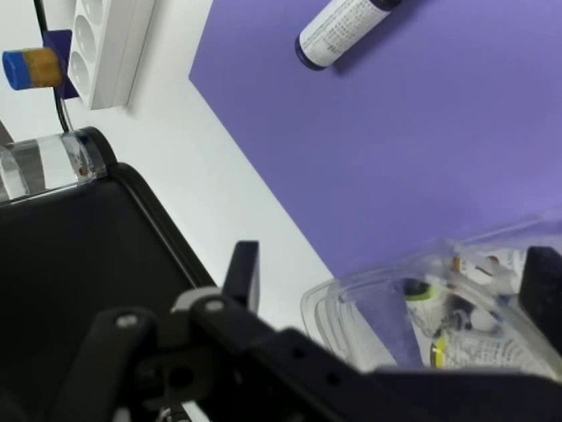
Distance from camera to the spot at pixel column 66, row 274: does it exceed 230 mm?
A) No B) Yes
B)
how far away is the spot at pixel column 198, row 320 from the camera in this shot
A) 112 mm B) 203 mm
A)
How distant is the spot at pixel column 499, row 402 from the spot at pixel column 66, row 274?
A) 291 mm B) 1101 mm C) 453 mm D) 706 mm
C)
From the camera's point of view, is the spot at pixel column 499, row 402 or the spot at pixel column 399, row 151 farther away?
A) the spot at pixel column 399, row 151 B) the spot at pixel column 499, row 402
A)
